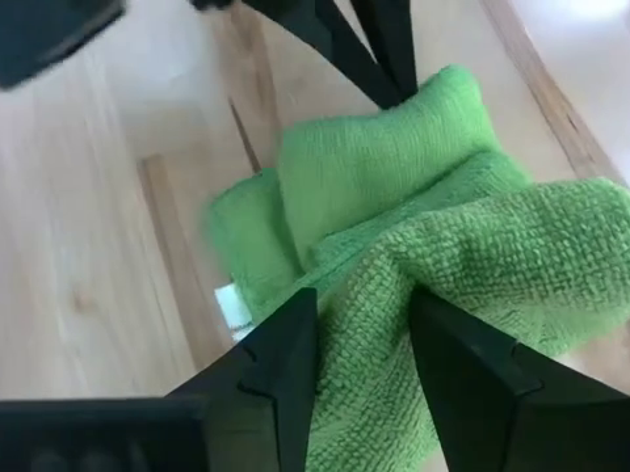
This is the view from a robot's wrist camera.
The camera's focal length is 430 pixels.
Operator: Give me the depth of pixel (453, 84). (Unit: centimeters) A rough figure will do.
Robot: 15cm
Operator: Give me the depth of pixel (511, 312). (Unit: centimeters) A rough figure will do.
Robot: 9cm
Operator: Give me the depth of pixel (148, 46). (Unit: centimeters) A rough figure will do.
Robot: 19cm
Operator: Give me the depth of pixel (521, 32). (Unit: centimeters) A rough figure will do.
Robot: 18cm
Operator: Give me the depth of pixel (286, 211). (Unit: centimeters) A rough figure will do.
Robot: 15cm
